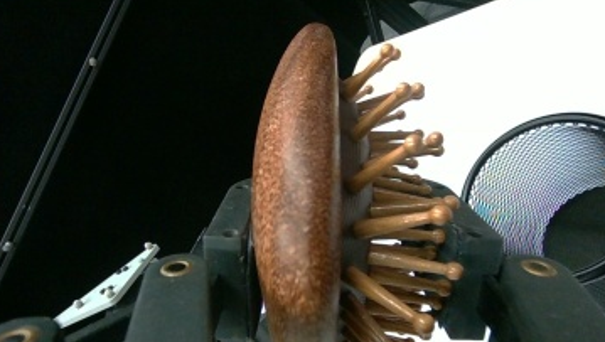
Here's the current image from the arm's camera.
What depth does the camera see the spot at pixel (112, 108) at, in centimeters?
105.6cm
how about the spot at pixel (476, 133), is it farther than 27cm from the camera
yes
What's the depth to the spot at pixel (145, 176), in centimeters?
113.1cm
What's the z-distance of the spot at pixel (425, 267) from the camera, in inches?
3.0in
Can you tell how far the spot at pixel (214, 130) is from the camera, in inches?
49.2in
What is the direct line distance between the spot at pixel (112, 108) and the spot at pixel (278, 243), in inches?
45.2in
